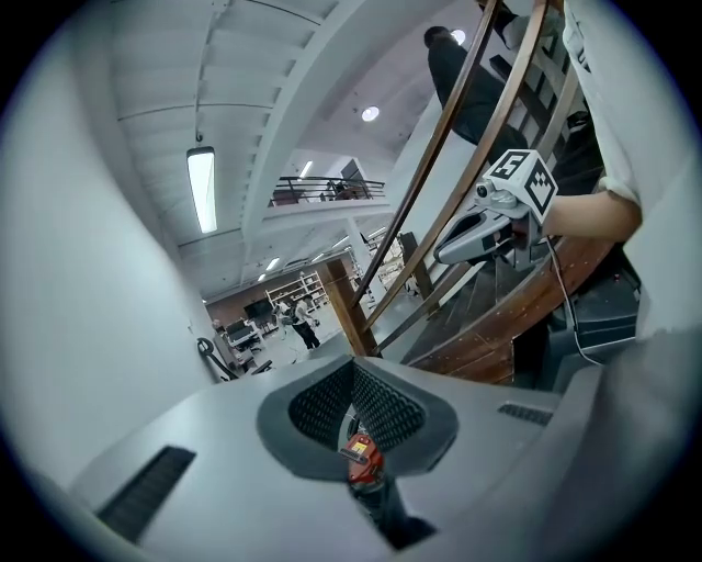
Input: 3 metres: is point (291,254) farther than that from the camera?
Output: yes
